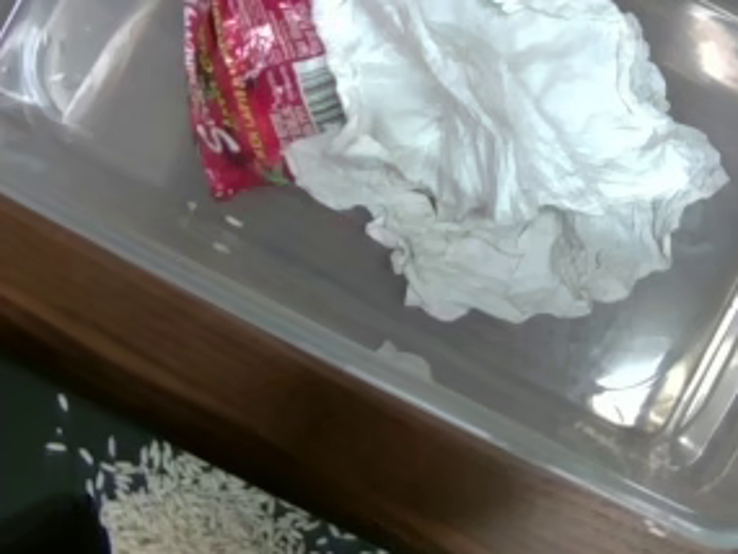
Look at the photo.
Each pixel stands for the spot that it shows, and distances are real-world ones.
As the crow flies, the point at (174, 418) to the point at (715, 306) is 20.7 centimetres.
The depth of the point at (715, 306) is 30.0 centimetres.
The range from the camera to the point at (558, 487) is 30.9 centimetres.
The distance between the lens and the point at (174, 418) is 33.3 centimetres.
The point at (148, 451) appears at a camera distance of 32.7 centimetres.
